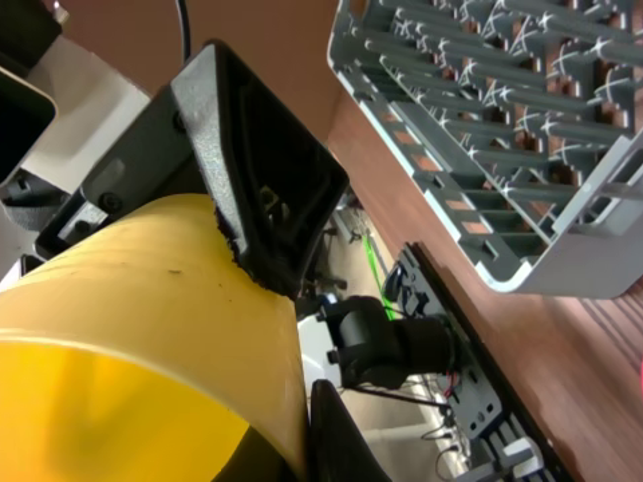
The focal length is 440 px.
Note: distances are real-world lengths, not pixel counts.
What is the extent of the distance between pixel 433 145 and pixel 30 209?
386mm

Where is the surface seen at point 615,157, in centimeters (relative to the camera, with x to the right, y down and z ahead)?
(16.2, -4.6, 24.5)

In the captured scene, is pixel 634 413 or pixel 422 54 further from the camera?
pixel 422 54

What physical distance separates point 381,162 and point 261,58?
274 millimetres

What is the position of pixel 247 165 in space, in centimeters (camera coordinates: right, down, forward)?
(-1.8, -1.8, 10.5)

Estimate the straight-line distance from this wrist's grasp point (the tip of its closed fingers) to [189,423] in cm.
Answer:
3.8

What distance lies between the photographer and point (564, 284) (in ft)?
1.046

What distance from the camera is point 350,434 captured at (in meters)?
0.068

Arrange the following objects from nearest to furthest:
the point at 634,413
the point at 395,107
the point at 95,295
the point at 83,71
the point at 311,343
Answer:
the point at 95,295
the point at 83,71
the point at 634,413
the point at 311,343
the point at 395,107

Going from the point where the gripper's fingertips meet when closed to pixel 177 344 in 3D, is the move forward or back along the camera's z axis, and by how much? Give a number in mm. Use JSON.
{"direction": "back", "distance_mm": 35}

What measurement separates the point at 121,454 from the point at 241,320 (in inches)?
2.51

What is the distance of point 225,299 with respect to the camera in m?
0.078

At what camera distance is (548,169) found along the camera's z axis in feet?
1.290

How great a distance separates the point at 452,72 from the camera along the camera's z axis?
526 millimetres

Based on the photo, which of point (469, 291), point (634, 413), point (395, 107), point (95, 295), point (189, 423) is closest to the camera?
point (95, 295)

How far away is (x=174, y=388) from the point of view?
0.113 metres

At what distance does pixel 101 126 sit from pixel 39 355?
0.292ft

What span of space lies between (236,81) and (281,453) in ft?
0.323

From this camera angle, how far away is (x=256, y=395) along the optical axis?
6.1 cm

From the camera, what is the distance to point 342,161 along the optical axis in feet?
2.720

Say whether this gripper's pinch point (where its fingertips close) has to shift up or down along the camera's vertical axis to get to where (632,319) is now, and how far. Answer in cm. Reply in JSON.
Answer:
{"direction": "down", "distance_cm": 2.4}

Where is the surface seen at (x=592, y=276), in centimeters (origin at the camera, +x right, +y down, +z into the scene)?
(19.4, 2.5, 31.8)

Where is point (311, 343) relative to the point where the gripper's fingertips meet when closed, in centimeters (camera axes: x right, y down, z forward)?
(-0.6, 6.5, 32.9)

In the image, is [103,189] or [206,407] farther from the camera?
[103,189]

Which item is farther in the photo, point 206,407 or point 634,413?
point 634,413

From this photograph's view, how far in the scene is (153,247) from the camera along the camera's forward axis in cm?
8.5

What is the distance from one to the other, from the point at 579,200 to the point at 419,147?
232mm
